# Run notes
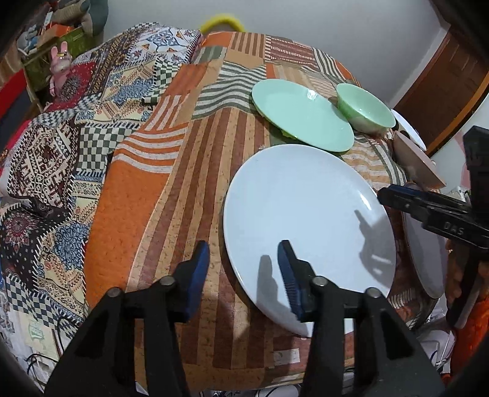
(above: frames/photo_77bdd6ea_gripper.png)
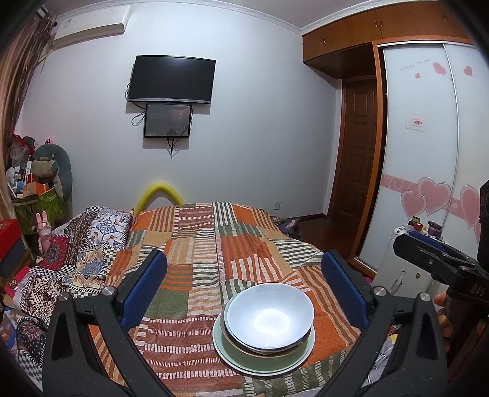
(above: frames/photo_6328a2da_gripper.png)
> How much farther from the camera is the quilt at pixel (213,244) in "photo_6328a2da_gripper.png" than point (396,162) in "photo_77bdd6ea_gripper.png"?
0.404 m
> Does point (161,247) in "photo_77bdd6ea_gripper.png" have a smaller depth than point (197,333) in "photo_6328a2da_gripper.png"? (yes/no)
Yes
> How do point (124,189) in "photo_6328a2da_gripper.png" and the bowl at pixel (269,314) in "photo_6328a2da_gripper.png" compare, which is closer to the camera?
The bowl at pixel (269,314) in "photo_6328a2da_gripper.png"
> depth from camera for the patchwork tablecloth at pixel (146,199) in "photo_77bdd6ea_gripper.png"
0.176 m
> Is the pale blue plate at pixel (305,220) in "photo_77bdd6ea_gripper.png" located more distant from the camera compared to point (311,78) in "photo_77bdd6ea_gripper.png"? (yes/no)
No
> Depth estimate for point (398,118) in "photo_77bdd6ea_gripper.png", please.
0.363 m
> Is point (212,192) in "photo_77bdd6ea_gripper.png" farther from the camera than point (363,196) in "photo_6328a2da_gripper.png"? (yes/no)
No
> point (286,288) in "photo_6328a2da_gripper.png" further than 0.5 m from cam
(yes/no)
No
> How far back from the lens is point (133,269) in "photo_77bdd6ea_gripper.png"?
0.129 m
